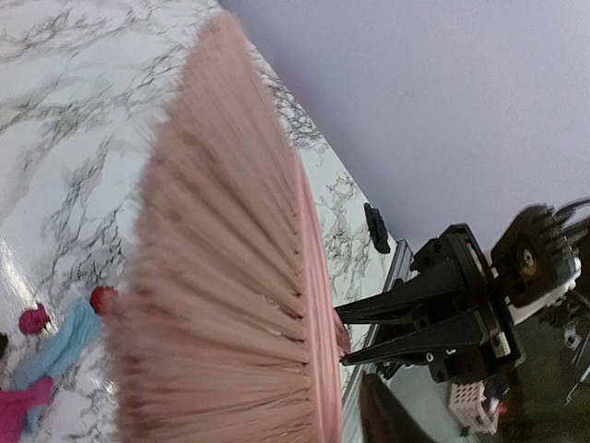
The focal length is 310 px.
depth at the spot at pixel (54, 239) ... 20.9 cm.
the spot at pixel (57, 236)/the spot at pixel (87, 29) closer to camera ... The spot at pixel (57, 236).
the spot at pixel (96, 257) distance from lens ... 23.3 cm.
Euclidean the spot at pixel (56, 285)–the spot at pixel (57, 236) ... 4.2 cm.
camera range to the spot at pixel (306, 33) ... 52.7 cm.
